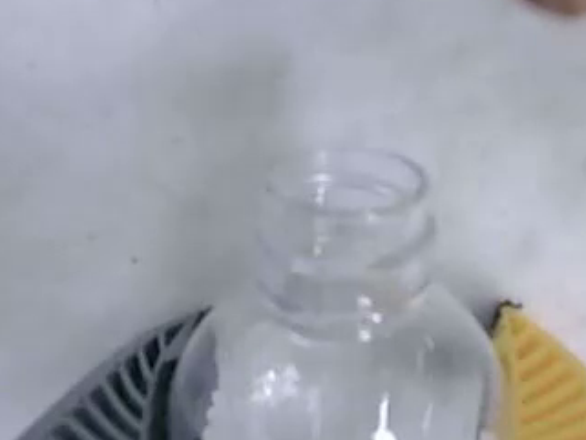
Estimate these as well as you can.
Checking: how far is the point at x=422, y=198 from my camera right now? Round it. 12 cm.
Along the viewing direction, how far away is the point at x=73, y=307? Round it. 12 cm.
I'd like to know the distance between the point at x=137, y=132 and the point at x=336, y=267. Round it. 4 cm.
